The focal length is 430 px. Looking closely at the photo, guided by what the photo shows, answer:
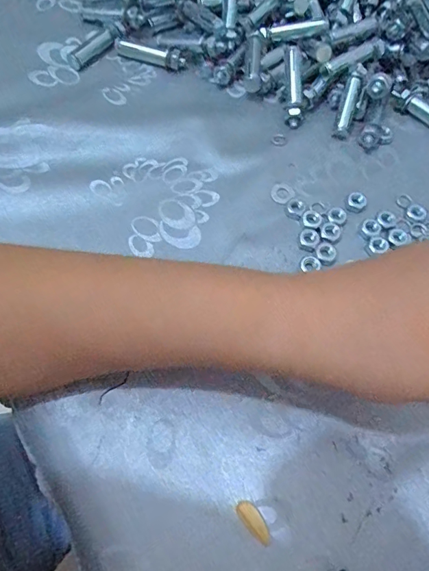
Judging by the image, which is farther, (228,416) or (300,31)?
(300,31)

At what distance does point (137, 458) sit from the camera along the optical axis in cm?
21.1

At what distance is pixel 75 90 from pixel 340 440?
296mm

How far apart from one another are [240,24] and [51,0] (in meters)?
0.162

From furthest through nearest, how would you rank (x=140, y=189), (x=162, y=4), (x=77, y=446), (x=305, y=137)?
1. (x=162, y=4)
2. (x=305, y=137)
3. (x=140, y=189)
4. (x=77, y=446)

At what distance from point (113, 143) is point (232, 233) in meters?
0.102

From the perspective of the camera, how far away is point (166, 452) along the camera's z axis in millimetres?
215

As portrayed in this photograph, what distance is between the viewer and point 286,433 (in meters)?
0.224

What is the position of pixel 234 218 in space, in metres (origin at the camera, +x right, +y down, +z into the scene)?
(0.013, -0.043, 0.276)

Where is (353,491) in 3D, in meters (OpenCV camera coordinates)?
(0.069, 0.102, 0.214)

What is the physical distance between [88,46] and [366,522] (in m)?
0.356

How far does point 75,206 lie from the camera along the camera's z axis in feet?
0.878

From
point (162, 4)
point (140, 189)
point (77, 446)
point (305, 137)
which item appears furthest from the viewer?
point (162, 4)

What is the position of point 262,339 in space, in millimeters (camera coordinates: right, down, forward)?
(17, 20, 154)

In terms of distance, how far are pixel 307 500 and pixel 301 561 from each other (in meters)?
0.026

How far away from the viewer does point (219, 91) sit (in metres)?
0.325

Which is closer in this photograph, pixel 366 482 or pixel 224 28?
pixel 366 482

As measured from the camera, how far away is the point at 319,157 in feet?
1.003

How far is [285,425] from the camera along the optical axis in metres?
0.226

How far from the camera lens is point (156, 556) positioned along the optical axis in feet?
0.642

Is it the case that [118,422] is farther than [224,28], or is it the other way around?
[224,28]

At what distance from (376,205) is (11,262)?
22.6 cm

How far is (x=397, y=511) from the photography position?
0.694 ft
